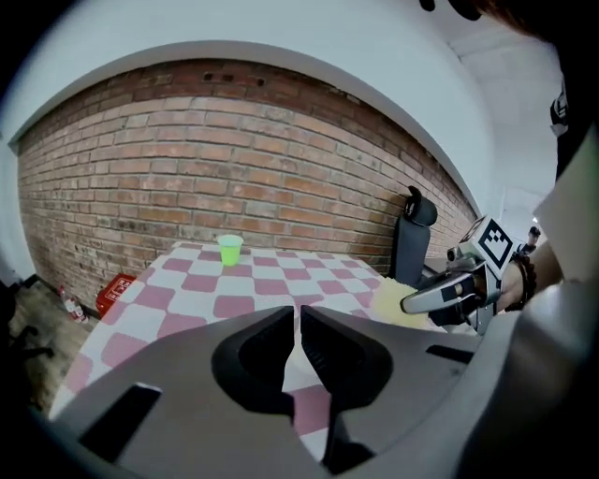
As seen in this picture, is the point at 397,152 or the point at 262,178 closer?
the point at 262,178

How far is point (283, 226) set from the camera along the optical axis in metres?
0.560

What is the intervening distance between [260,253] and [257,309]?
0.898 feet

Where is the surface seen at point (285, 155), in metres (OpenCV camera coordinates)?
(-0.049, -0.299, 0.472)

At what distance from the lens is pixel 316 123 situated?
0.456m

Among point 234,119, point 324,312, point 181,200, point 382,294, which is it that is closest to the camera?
point 324,312

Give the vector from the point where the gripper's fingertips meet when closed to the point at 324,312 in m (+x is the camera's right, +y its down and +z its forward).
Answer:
(0.009, -0.001, -0.019)

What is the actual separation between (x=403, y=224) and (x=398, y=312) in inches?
20.25

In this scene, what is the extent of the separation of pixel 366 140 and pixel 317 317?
0.718 meters

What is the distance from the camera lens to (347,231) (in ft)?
2.155

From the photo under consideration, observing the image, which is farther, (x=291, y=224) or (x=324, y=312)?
(x=291, y=224)

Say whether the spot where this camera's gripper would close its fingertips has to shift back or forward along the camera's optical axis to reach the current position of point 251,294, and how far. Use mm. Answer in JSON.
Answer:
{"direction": "forward", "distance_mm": 208}

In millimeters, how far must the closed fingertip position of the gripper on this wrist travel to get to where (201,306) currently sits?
263

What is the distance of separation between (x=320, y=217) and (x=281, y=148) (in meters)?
0.313

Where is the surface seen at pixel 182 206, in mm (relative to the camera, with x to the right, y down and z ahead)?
(-426, -115, 428)

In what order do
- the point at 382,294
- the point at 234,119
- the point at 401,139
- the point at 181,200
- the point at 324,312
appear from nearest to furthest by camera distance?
1. the point at 324,312
2. the point at 382,294
3. the point at 234,119
4. the point at 181,200
5. the point at 401,139

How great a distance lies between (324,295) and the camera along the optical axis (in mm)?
373

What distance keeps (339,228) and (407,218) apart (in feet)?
1.092

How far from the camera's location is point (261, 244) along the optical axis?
0.561m

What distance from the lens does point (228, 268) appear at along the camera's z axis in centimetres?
39.3

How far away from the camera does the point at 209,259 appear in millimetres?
405

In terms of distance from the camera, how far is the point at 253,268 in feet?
1.376

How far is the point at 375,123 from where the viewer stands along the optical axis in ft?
1.660

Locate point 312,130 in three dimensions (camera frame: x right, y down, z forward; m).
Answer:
(0.049, -0.408, 0.462)

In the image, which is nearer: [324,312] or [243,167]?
[324,312]

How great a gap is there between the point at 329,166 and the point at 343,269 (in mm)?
421

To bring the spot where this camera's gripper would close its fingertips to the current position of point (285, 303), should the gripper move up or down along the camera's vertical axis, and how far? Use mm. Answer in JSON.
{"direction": "down", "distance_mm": 102}
